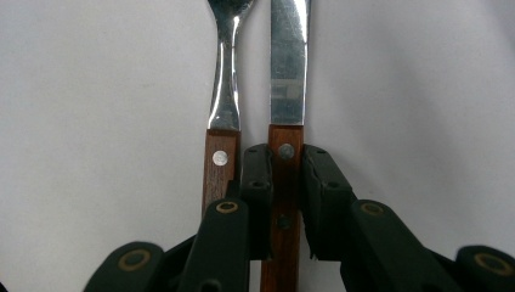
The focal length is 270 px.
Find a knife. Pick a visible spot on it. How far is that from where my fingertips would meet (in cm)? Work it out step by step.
Where the fingertips would meet: at (278, 161), depth ≈ 11.2 cm
Knife: at (287, 31), depth ≈ 9.9 cm
Forward = object depth - fingertip depth = 9.9 - 11.2 = -1.3 cm
Right of the fingertips ≈ 0.2 cm
Down from the fingertips ≈ -5.0 cm
Distance = √(forward² + right² + down²) = √((-1.3)² + 0.2² + (-5.0)²) = 5.2 cm
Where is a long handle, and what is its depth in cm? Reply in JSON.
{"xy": [279, 269], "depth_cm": 8.9}
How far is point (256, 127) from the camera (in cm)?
10.5
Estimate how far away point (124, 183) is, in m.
0.11
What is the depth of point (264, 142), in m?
0.09
